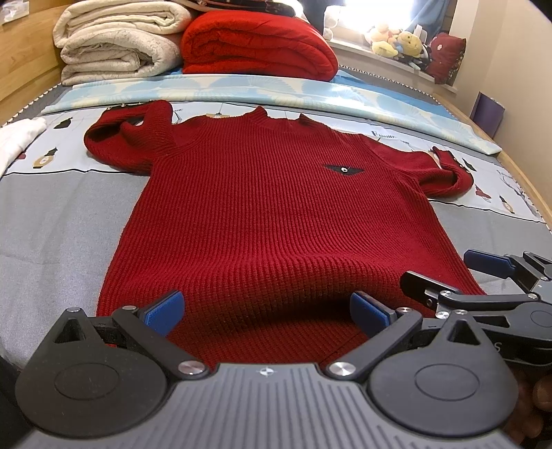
1. Is the gap between the camera and pixel [282, 416] smaller than 0.11 m?
(1) Yes
(2) No
(1)
2. For the log: distance between pixel [105, 164] and pixel [260, 221]?
(1) 0.107 m
(2) 0.319 m
(3) 0.185 m
(2)
3. Tell me if pixel [312, 86] is nearer to the camera than 1 m.
(1) No
(2) Yes
(2)
4. Which is nearer to us in this shot, pixel [108, 340] or pixel [105, 164]?
(1) pixel [105, 164]
(2) pixel [108, 340]
(2)
